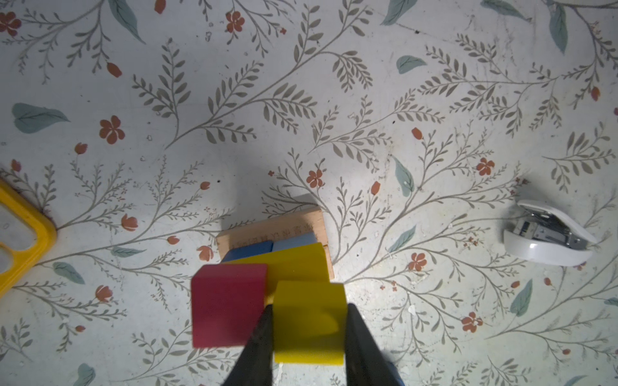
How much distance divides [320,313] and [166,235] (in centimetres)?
13.0

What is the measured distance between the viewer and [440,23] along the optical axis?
160 mm

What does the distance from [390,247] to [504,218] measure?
0.330 feet

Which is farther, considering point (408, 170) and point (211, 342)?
point (408, 170)

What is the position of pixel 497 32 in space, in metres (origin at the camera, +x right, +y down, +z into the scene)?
(0.143, -0.114, 0.165)

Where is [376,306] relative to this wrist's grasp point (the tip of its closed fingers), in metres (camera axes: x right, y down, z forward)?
(0.056, 0.037, 0.086)

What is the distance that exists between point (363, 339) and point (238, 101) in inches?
5.91

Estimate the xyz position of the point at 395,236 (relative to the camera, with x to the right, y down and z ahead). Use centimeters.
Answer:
(6.9, 3.3, 17.5)

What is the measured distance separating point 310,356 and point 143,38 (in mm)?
201

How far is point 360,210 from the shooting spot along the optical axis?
0.170m

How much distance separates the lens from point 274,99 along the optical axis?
155 mm

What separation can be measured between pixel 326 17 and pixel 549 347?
0.330 metres

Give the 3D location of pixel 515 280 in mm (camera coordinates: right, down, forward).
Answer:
(180, 72, 190)

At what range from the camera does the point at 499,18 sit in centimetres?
16.4

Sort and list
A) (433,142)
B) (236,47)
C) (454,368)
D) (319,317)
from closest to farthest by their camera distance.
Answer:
1. (319,317)
2. (236,47)
3. (433,142)
4. (454,368)

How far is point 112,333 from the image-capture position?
0.162m

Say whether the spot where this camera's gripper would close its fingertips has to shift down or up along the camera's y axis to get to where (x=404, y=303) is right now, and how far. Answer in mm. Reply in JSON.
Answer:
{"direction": "down", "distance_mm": 36}

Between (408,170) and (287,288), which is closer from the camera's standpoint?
(287,288)

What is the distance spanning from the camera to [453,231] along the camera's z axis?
0.179 metres

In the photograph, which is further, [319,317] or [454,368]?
[454,368]

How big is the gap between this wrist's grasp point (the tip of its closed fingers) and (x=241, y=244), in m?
0.074

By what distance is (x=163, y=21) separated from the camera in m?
0.143

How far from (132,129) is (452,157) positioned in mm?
237

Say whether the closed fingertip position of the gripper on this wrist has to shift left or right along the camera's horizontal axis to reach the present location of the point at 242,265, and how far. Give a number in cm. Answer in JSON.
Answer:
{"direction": "left", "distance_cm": 3.1}

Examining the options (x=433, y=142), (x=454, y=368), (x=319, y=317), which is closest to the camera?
(x=319, y=317)

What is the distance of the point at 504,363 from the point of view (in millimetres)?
198

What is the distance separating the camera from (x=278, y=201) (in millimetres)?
163
